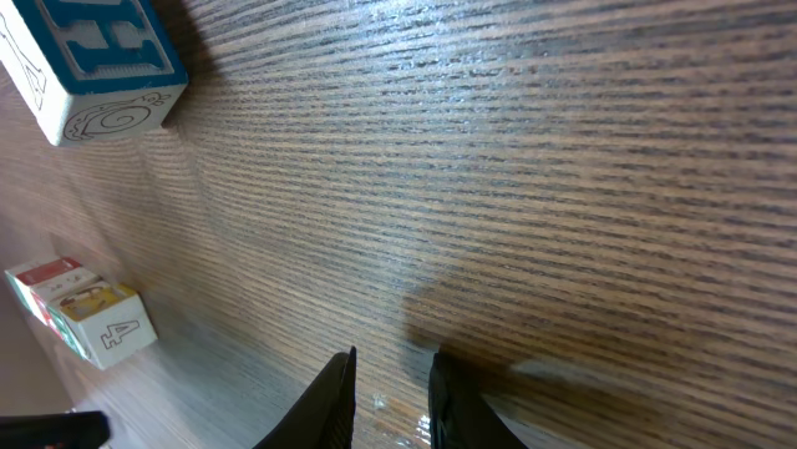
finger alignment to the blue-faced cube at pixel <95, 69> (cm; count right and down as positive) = -7.1, -6.5
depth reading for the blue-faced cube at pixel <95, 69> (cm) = 9.4
